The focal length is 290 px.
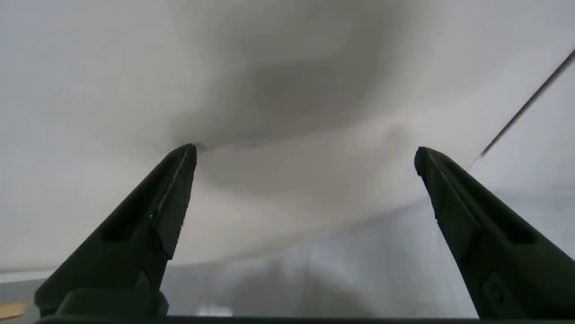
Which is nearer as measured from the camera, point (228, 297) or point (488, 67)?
point (488, 67)

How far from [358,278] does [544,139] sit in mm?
449

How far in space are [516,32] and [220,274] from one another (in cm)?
75.0

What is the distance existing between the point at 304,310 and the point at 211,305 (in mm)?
245

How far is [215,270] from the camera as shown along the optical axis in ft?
2.489

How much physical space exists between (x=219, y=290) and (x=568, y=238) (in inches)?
28.92

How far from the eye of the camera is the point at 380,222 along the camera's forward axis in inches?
25.39

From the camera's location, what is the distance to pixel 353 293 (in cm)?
62.7

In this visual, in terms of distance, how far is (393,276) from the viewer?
610mm

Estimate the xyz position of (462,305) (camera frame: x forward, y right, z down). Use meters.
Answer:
(0.554, 0.336, 0.274)

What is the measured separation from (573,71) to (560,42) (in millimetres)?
36

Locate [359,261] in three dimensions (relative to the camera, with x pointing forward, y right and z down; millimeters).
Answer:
(642, 162, 219)

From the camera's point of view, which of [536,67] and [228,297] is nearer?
[536,67]

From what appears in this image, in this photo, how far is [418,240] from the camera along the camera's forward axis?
2.006 feet

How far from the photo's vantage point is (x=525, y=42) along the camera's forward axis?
169 mm

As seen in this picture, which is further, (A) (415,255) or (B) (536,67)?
(A) (415,255)

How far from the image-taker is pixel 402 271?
608mm

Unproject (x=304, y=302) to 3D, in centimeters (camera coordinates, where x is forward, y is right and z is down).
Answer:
(65.9, 4.2, 31.8)

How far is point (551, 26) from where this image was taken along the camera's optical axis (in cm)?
15.9

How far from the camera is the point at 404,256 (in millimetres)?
612
